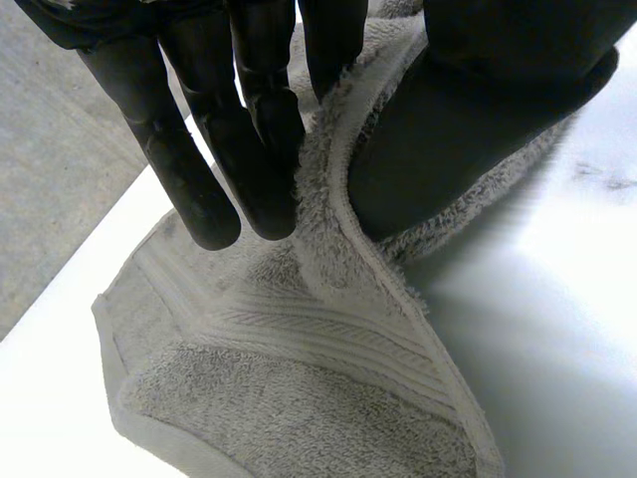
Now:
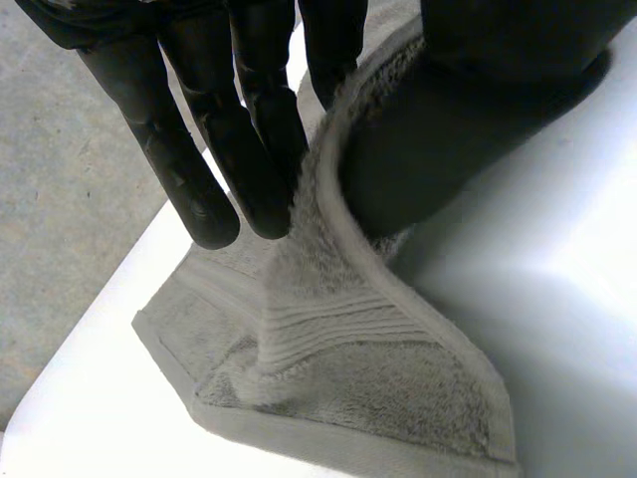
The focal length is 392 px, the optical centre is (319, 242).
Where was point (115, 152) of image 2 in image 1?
[29, 187]
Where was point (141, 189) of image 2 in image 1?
[59, 225]
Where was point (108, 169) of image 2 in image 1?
[20, 205]
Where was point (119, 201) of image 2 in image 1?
[32, 238]
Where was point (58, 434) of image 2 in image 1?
out of view
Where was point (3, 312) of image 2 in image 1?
out of view
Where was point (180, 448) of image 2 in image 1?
out of view
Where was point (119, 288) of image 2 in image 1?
[26, 333]
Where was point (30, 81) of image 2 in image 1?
out of view
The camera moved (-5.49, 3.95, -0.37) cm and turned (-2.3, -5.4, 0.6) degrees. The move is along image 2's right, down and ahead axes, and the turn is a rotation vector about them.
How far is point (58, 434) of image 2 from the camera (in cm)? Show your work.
Same point in image 1: out of view, so can't triangulate
Depth ~ 47.0 cm
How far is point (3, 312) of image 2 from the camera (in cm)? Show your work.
Same point in image 1: out of view, so can't triangulate
Depth ~ 56.2 cm
